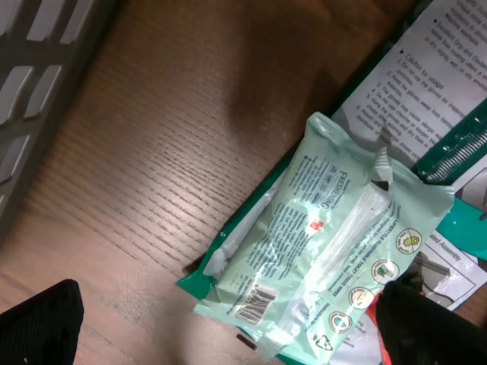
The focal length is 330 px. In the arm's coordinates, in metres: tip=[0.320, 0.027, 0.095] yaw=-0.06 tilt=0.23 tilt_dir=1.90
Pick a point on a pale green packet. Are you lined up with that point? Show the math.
Pale green packet: pixel (351, 216)
Spot straight below the gripper: (241, 195)
Error right in the picture: about 0.055 m
Error up in the picture: about 0.002 m
Picture right, in the arm's axes = (cos(yaw), sin(yaw)) = (cos(-0.06), sin(-0.06)) = (0.998, -0.060)
Picture up, in the arm's axes = (-sin(yaw), cos(yaw)) = (0.060, 0.998)
Move = error right * picture right + error up * picture up = 0.055 * (0.998, -0.060) + 0.002 * (0.060, 0.998) = (0.055, -0.001) m
New position = tip + move = (0.320, 0.027) + (0.055, -0.001) = (0.375, 0.026) m
Length of the move = sqrt(0.055^2 + (-0.001)^2) = 0.055 m
Lined up (within 0.02 m)? 0.055 >= 0.02, so no
